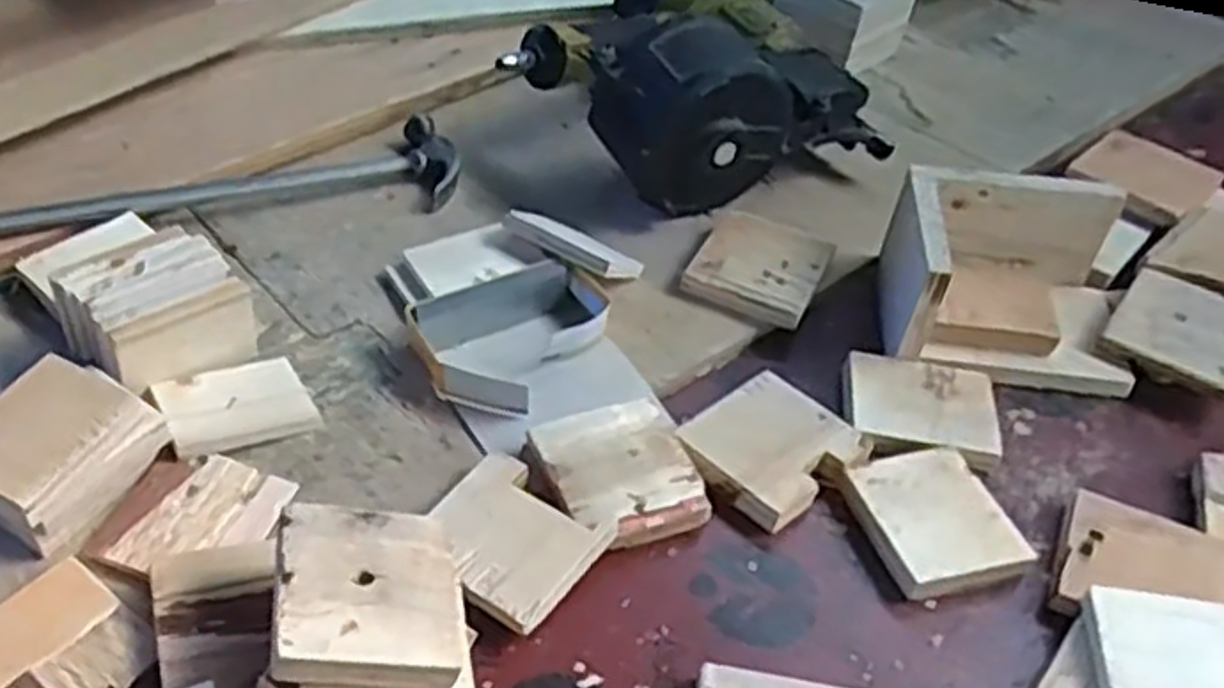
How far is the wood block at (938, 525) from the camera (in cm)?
62.6
